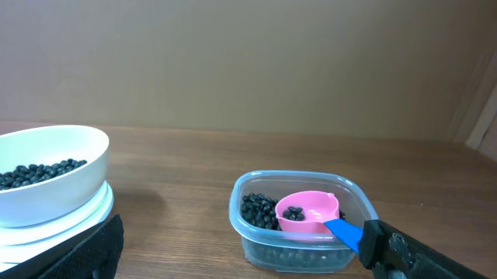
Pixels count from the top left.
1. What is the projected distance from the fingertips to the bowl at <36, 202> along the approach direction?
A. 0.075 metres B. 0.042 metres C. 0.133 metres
C.
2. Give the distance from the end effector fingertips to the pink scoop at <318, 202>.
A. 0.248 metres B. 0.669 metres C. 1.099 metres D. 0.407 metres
A.
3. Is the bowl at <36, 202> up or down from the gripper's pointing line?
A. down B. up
A.
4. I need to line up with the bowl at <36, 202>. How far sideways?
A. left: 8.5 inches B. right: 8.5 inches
A.
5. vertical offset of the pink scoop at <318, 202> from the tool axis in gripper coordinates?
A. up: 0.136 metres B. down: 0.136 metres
B.
